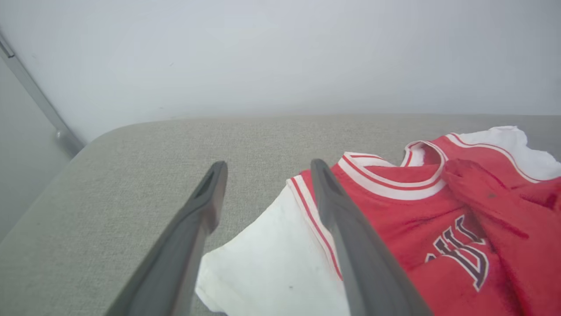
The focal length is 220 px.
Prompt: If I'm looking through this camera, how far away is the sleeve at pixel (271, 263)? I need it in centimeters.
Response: 19.3

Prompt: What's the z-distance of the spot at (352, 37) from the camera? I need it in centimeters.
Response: 45.6

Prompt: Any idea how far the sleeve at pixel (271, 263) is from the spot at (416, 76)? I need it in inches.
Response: 21.9

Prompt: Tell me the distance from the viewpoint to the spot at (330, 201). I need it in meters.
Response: 0.079

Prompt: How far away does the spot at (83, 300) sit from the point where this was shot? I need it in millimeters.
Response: 172

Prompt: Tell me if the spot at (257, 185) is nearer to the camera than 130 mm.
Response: No.

